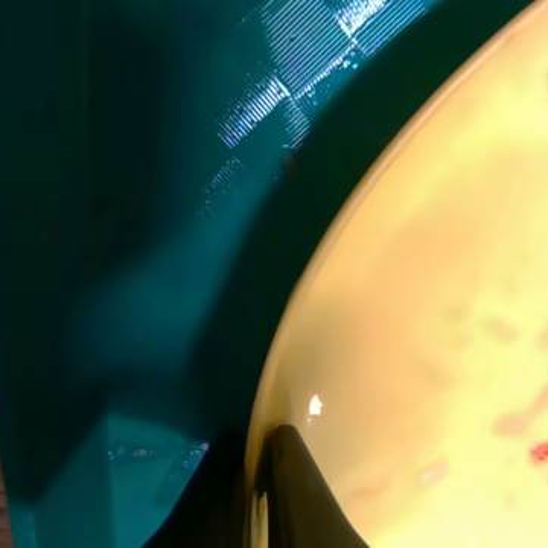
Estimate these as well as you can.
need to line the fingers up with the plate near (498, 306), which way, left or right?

right

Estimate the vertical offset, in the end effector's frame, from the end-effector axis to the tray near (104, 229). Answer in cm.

up 4.3 cm

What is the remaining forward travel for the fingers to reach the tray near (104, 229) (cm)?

about 0.6 cm

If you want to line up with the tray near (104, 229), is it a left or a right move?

left

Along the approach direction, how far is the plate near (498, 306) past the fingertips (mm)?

about 12 mm

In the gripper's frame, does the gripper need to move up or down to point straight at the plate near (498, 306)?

up

